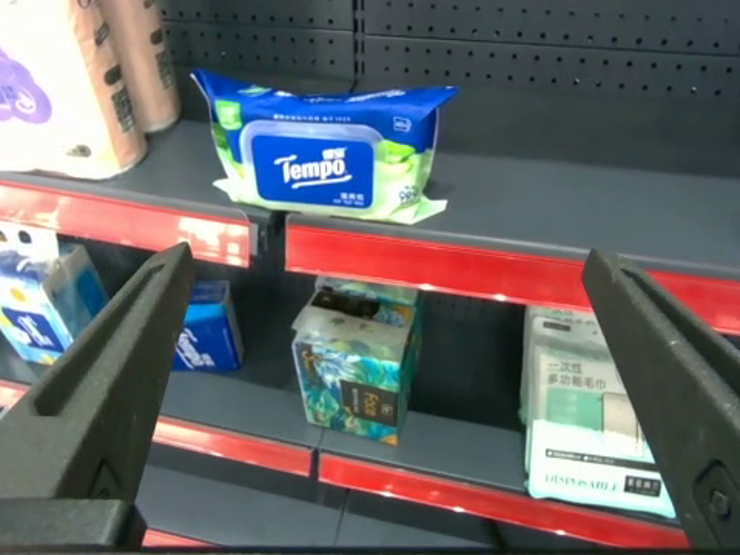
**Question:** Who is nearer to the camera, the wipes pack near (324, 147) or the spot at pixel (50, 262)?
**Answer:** wipes pack near (324, 147)

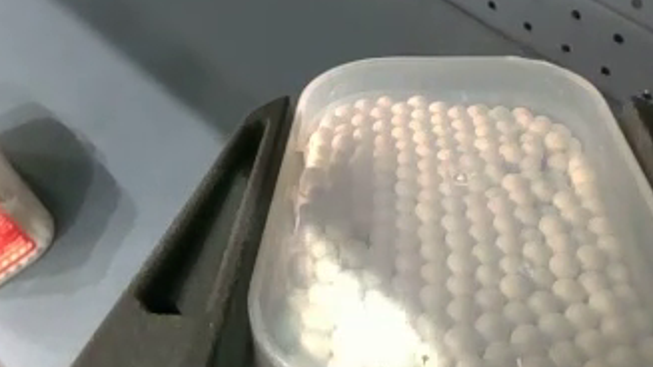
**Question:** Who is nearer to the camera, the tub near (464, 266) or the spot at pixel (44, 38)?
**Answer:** tub near (464, 266)

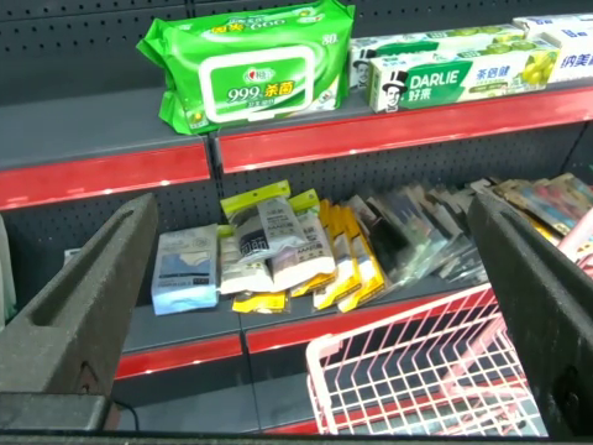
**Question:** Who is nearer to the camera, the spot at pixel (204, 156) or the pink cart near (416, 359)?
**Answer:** spot at pixel (204, 156)

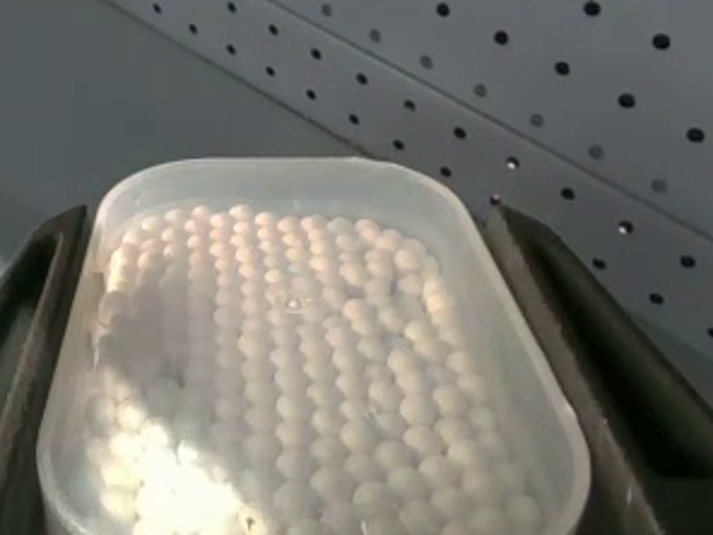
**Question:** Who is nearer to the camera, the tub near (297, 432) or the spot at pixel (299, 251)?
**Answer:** tub near (297, 432)

